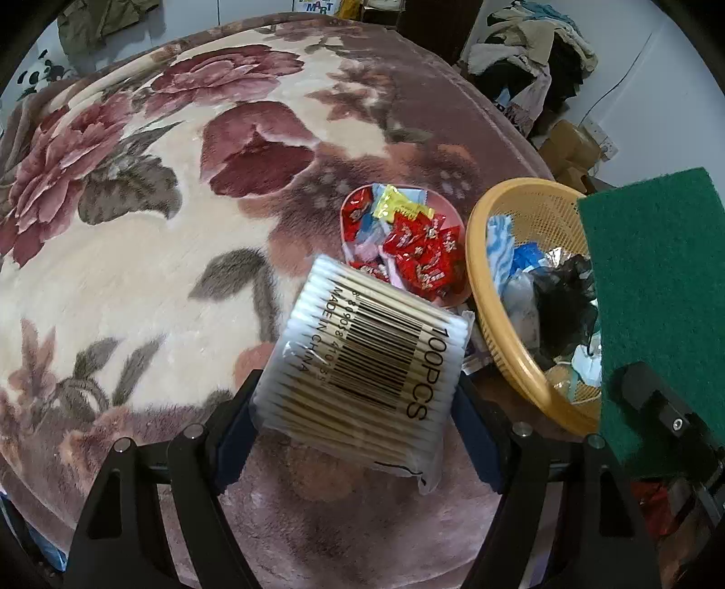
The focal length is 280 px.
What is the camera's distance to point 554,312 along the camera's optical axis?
215 millimetres

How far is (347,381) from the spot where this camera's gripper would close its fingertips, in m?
0.037

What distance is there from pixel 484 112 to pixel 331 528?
68.9 centimetres

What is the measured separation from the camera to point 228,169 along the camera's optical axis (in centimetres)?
30.3

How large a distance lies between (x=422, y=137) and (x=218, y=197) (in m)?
0.300

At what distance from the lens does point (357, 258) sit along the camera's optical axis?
248 millimetres

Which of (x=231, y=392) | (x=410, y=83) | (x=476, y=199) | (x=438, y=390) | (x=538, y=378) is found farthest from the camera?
(x=410, y=83)

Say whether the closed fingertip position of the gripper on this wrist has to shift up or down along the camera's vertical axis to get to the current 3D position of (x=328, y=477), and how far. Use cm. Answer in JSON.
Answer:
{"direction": "down", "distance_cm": 10.4}

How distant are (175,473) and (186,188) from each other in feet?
1.160

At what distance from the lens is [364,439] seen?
0.088 meters

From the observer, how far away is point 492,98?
3.479 ft

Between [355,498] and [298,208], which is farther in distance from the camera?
[298,208]

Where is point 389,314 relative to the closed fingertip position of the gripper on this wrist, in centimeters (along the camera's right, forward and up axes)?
(1.1, -2.5, 3.0)

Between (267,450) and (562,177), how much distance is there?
1.537m

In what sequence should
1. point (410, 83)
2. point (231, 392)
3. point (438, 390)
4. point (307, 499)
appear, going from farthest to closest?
point (410, 83) → point (231, 392) → point (307, 499) → point (438, 390)

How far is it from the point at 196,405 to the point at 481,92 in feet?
5.485

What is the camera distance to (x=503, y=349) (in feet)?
0.525

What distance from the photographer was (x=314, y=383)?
93 millimetres

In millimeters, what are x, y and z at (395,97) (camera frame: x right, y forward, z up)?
(61, 406, 374)

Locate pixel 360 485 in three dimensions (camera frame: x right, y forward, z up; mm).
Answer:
(-2, 193, -148)

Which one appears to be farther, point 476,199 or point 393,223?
point 476,199

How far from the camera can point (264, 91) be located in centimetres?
38.7

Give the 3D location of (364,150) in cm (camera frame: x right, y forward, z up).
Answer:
(0.4, 32.8, 20.0)

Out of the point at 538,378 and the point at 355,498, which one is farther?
the point at 355,498

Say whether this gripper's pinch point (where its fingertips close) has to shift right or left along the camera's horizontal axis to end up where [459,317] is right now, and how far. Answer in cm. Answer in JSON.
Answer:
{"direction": "right", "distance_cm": 4.1}

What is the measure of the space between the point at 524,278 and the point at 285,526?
0.989ft

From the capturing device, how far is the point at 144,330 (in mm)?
220
